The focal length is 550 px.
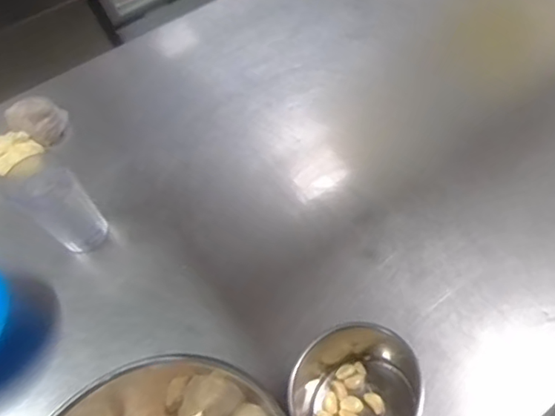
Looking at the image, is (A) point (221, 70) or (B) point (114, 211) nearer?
(B) point (114, 211)

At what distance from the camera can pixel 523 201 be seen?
0.826 m

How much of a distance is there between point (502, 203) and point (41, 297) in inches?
28.90

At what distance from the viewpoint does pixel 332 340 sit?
2.498 feet

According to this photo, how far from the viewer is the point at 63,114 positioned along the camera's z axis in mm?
1158

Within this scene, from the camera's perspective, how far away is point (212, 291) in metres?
0.892

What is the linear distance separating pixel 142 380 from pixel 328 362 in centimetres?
25.0

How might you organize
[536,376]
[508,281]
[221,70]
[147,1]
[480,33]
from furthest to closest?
[147,1] → [221,70] → [480,33] → [508,281] → [536,376]

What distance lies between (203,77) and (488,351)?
0.766m

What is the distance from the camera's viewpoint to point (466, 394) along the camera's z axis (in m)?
0.717

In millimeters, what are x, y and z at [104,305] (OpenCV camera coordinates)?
(-258, 147, 916)

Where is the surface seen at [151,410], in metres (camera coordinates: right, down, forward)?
(-0.160, 0.267, 0.792)

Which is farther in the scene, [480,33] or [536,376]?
[480,33]

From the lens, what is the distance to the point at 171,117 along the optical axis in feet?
3.629

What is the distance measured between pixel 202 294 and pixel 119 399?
0.184 m

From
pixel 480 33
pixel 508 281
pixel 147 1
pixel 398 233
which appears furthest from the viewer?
pixel 147 1

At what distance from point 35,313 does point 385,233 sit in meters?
0.549

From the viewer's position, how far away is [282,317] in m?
0.835

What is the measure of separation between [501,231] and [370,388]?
1.019 feet

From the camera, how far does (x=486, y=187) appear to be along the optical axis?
840 mm

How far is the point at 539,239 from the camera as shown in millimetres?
794

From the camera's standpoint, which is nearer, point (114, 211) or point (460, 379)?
point (460, 379)

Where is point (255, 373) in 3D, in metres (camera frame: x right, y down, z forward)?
(-0.023, 0.215, 0.750)
